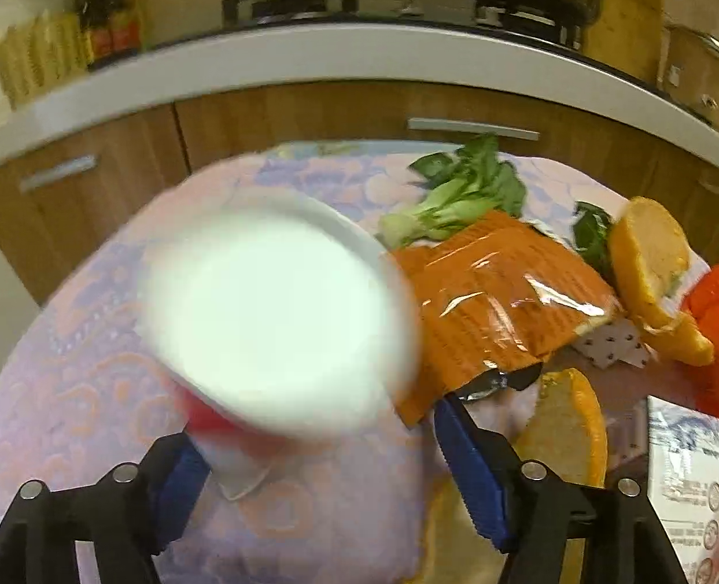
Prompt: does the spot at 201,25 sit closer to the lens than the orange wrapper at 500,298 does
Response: No

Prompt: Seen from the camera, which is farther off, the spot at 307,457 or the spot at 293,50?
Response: The spot at 293,50

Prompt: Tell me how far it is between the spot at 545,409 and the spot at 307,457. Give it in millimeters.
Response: 83 mm

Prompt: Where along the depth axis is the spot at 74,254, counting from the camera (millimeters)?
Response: 385 mm

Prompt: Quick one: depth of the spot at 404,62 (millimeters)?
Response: 269 mm

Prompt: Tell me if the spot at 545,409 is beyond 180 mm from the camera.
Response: No

